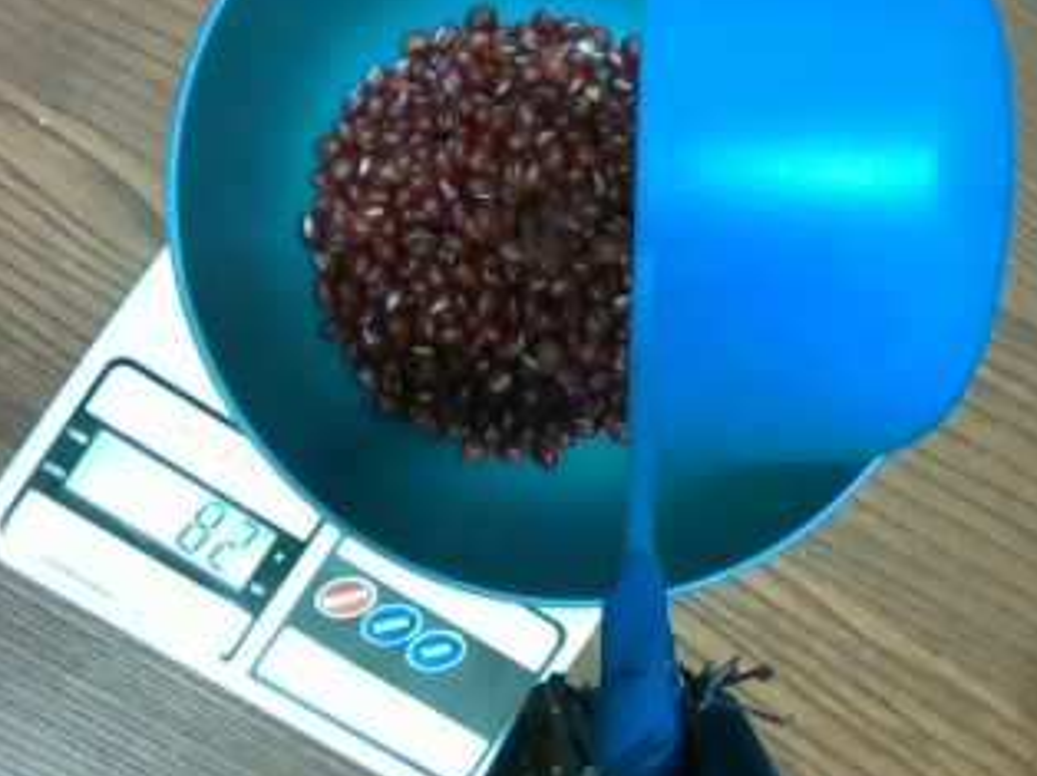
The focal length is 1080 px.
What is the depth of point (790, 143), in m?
0.124
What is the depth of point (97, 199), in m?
0.292
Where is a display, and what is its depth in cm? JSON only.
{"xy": [120, 477], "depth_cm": 27.6}
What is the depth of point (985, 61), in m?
0.131
